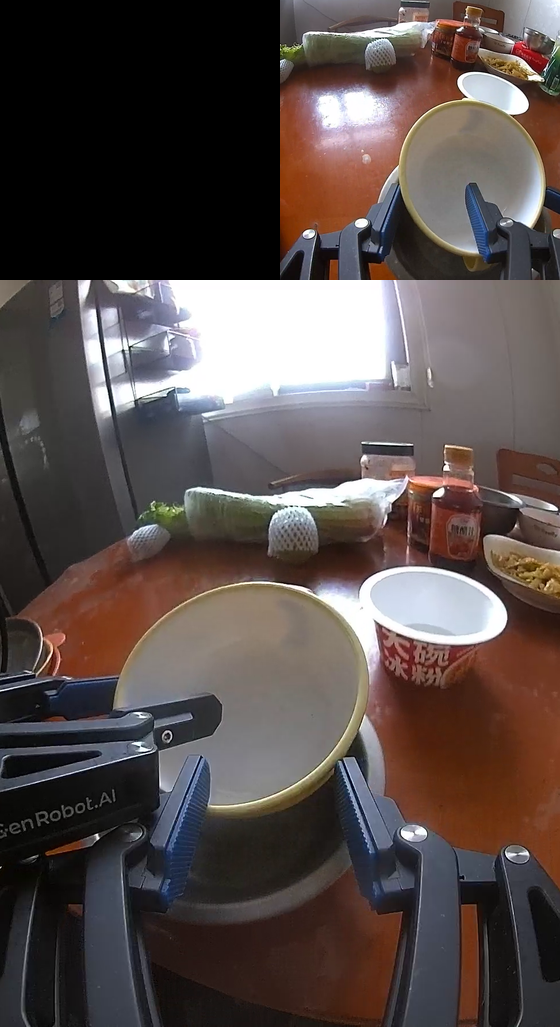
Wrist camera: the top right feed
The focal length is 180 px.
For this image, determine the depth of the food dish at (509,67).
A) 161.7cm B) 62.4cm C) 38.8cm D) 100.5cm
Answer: C
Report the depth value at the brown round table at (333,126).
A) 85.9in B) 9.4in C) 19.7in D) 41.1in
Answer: B
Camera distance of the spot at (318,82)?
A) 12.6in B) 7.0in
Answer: A
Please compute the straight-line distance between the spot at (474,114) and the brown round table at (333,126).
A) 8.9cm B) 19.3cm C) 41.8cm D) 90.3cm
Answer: B
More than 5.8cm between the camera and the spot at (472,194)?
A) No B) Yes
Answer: B
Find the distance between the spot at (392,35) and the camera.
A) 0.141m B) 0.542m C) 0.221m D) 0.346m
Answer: D
